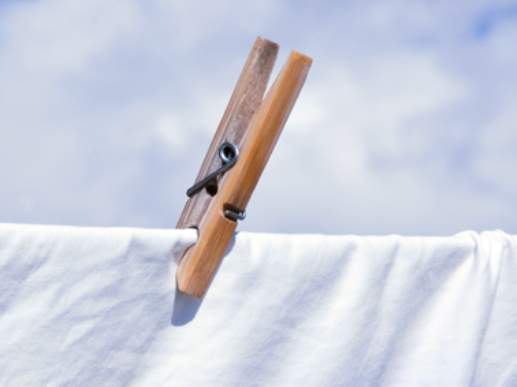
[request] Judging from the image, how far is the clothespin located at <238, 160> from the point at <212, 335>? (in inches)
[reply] 2.1 inches.
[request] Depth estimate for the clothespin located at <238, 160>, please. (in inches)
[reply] 9.0 inches.
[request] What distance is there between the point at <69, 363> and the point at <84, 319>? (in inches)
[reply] 0.5 inches.
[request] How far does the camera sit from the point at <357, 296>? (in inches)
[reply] 10.1 inches.
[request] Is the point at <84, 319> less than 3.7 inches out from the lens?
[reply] No.
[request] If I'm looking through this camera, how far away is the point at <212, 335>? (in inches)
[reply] 9.6 inches.
